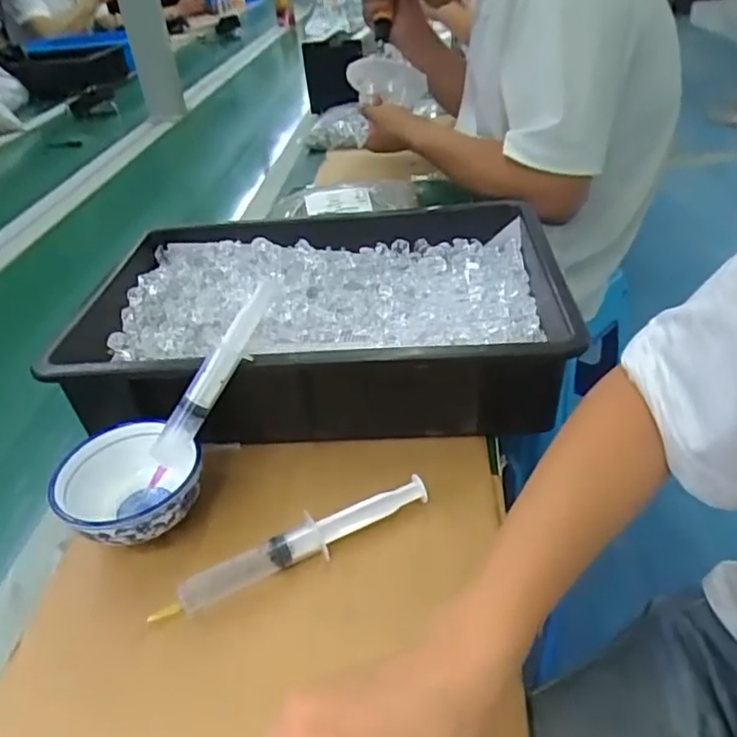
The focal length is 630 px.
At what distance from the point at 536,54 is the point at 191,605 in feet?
2.18

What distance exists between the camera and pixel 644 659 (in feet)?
1.46

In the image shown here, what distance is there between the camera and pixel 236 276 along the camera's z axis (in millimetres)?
667

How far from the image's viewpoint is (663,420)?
0.33 metres

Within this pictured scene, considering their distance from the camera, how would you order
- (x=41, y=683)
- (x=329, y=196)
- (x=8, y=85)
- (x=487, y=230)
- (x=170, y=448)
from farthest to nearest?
(x=8, y=85) > (x=329, y=196) > (x=487, y=230) > (x=170, y=448) > (x=41, y=683)

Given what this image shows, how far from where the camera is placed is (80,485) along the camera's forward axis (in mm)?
456

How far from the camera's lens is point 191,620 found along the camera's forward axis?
0.38m

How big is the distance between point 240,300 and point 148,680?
0.38m

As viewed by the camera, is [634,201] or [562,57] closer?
[562,57]

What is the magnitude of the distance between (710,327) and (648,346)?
0.05m

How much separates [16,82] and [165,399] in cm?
219.9

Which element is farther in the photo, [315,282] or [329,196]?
[329,196]

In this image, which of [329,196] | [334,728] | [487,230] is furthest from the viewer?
[329,196]

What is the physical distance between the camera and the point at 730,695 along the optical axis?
1.329ft

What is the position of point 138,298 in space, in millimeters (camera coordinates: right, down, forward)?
(-228, -70, 622)

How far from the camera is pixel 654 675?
43.0 centimetres

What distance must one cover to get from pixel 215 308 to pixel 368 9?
845 mm

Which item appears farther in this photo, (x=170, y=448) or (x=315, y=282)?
(x=315, y=282)

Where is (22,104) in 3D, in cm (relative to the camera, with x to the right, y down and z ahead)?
(-120.7, -92.1, 219.1)

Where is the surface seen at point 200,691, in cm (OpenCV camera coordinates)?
(-9.3, 17.7, 34.5)

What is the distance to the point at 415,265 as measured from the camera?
2.144ft

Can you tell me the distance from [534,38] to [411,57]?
2.047 feet

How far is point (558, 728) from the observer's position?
1.372ft
